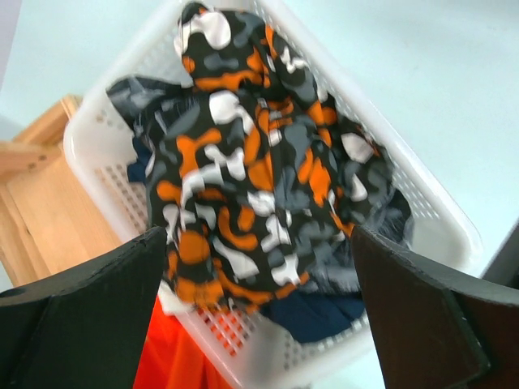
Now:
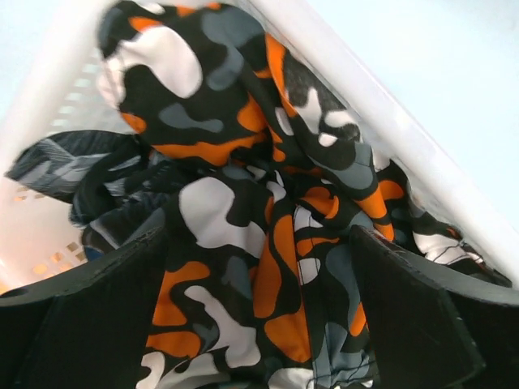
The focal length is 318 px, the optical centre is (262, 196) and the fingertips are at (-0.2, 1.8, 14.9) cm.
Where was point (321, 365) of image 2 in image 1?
[279, 191]
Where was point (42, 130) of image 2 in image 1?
[132, 69]
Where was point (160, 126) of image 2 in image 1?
[203, 66]
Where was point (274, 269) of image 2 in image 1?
[256, 137]
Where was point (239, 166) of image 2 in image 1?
[244, 91]
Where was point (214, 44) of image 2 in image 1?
[239, 22]
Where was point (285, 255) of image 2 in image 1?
[263, 128]
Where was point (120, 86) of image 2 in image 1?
[186, 42]
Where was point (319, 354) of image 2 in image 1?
[278, 184]
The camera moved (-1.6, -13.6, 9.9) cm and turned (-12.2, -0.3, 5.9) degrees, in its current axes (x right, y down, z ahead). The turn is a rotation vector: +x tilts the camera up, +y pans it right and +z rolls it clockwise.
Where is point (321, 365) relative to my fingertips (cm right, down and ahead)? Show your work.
Same point in image 1: (279, 191)
Lens distortion: small
Corrected for the turn = (279, 191) rotated by (12.2, 0.3, -5.9) degrees = (277, 120)
Parallax in y = 120 − 365 = -245 px
Pixels from centre = 120 − 196 = -76 px
Depth = (focal length × move down − pixels from centre × move ahead) / parallax = (318 × (-13.6) − (-76) × 9.9) / (-245) = (-4324.8 − (-752.4)) / (-245) = -3572.4 / (-245) = 14.6 cm
Right of the camera = (x − centre x) × depth / focal length = (321 − 262) × 14.6 / 318 = 2.7 cm
Down from the camera = (y − centre y) × depth / focal length = (365 − 196) × 14.6 / 318 = 7.8 cm
From the fingertips = (right, down, depth) − fingertips = (2.7, 7.8, 14.6) − (-0.2, 1.8, 14.9) = (2.9, 6.0, -0.3) cm
Between the fingers? no
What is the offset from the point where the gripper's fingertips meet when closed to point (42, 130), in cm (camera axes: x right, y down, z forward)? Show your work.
Same point in image 1: (132, 69)
Lens distortion: small
Corrected for the turn = (132, 69) rotated by (12.2, 0.3, -5.9) degrees = (102, -1)
Parallax in y = -1 − 130 = -131 px
Pixels from centre = -1 − 196 = -197 px
Depth = (focal length × move down − pixels from centre × move ahead) / parallax = (318 × (-13.6) − (-197) × 9.9) / (-131) = (-4324.8 − (-1950.3)) / (-131) = -2374.5 / (-131) = 18.1 cm
Right of the camera ≈ -12.7 cm
Down from the camera ≈ -3.8 cm
From the fingertips = (right, down, depth) − fingertips = (-12.7, -3.8, 18.1) − (-0.2, 1.8, 14.9) = (-12.5, -5.6, 3.2) cm
Between the fingers? no
